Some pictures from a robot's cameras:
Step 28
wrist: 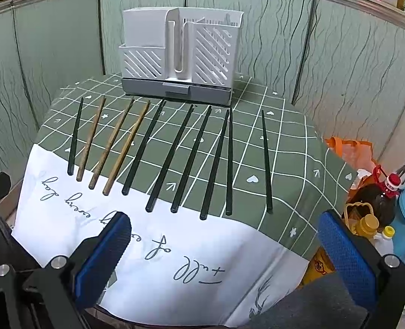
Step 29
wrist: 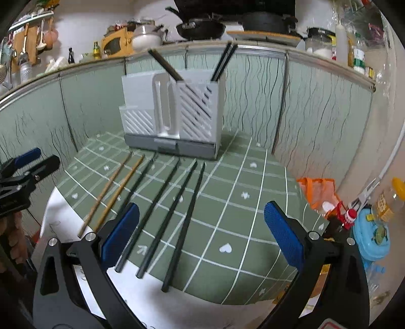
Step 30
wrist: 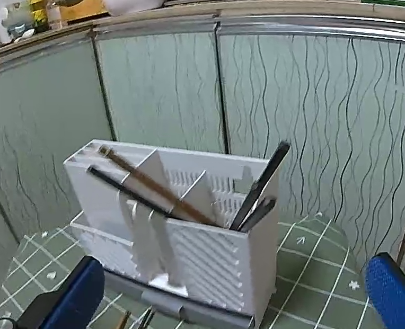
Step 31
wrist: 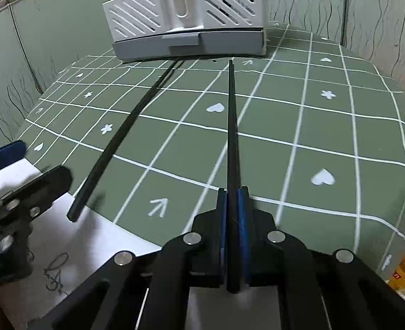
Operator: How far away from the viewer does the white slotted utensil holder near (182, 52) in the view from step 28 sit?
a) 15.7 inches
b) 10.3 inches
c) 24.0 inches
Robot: a
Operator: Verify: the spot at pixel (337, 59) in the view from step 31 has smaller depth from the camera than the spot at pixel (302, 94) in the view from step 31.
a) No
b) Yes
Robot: a
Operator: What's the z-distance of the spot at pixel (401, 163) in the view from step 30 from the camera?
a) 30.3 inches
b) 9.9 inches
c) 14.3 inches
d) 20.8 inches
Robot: d
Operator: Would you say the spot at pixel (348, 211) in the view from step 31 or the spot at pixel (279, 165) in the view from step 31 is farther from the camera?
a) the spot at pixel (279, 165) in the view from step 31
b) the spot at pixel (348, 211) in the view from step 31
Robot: a
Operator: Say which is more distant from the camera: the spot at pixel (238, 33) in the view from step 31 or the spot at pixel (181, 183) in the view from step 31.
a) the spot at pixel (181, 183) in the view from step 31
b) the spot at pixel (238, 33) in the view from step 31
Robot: b
